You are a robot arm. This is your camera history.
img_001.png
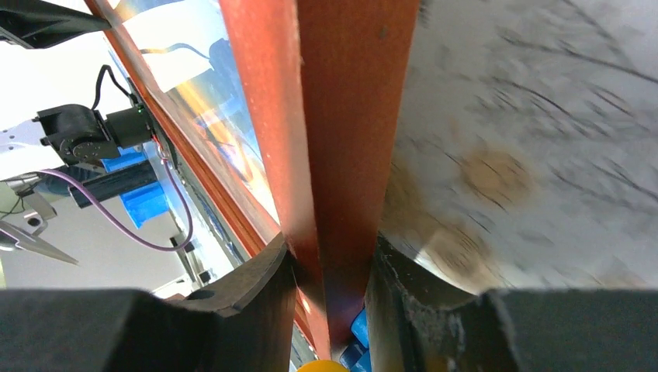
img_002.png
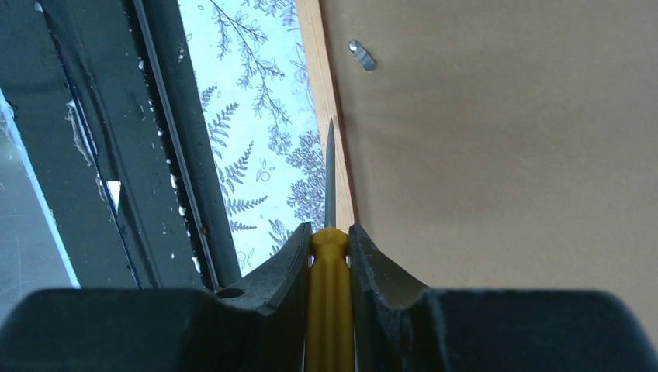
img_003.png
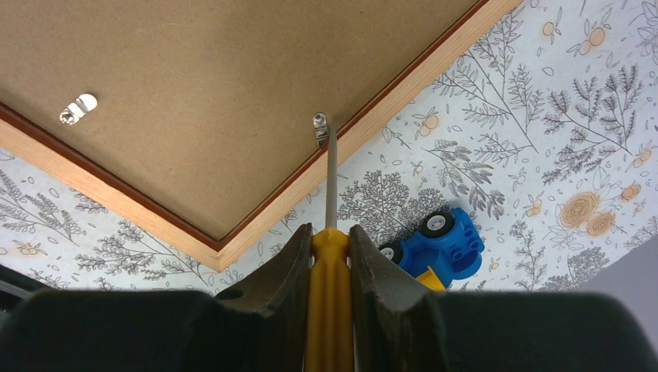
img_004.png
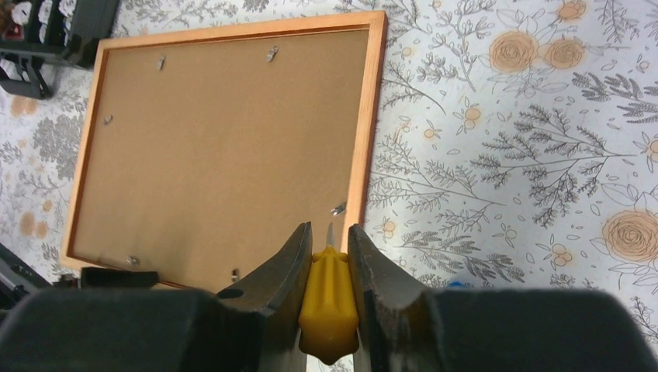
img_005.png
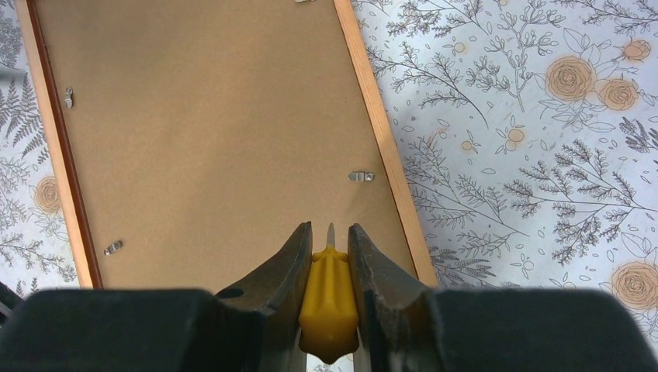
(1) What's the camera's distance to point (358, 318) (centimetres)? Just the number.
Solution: 6.8
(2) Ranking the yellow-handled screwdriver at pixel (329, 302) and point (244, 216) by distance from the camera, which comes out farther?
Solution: point (244, 216)
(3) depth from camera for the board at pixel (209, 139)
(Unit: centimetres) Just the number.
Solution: 32.4
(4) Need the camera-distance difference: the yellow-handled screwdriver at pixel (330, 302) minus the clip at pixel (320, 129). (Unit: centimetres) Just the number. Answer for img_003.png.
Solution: -11.1
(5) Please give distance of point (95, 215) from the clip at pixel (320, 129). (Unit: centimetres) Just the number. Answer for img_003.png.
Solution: 15.8
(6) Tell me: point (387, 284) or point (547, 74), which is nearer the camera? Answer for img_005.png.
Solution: point (387, 284)
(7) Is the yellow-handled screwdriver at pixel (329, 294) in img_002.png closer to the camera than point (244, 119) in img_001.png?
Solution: Yes.
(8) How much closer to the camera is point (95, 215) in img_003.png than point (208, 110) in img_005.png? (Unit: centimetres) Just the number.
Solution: 10.7
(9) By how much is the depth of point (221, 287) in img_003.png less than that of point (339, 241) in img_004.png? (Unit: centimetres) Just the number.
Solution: 7.0
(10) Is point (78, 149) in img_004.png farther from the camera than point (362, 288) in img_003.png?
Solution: Yes.
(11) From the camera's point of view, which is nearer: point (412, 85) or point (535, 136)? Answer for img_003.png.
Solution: point (412, 85)
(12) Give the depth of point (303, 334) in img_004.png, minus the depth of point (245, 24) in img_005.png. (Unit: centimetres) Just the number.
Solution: -24.1
